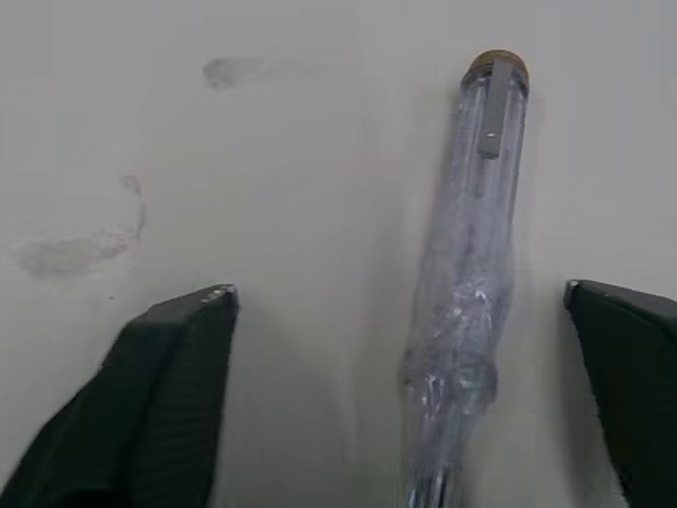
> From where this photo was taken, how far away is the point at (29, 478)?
6.1cm
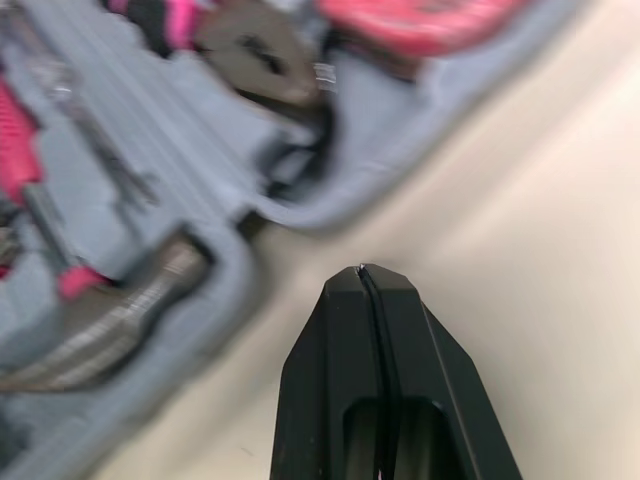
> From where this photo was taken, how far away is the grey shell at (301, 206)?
10.2cm
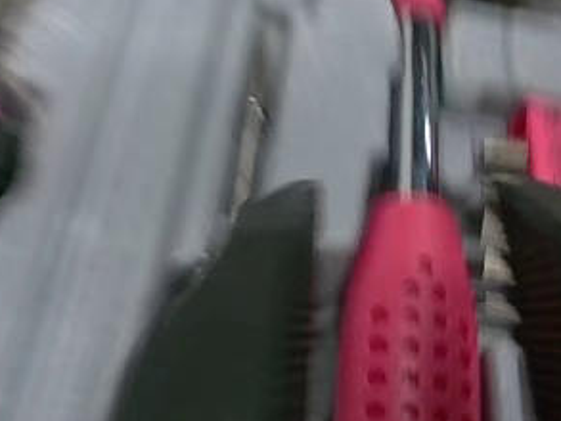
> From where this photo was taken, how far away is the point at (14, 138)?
11.7cm
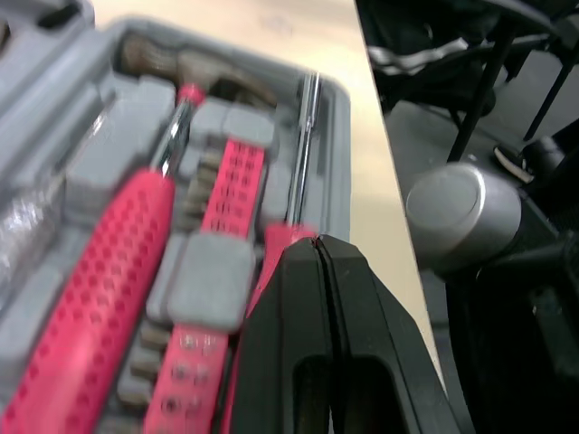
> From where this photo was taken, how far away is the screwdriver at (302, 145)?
15.7cm
